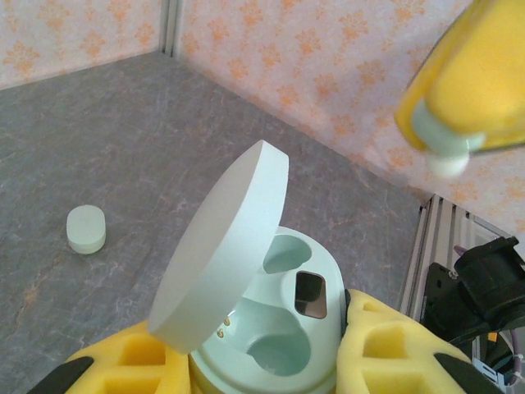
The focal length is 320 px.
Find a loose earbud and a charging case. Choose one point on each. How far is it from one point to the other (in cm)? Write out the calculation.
Loose earbud: pixel (86, 229), depth ≈ 36.9 cm
Charging case: pixel (283, 332), depth ≈ 7.7 cm
Offset in the image plane ≈ 20.4 cm
Depth offset = 36.9 - 7.7 = 29.2 cm
Total distance = √(offset in the image plane² + depth offset²) = √(20.4² + 29.2²) = 35.6 cm
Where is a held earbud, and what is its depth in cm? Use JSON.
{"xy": [443, 148], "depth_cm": 9.5}
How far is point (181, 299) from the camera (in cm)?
5.8
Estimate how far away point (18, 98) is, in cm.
52.5
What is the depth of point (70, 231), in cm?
36.2
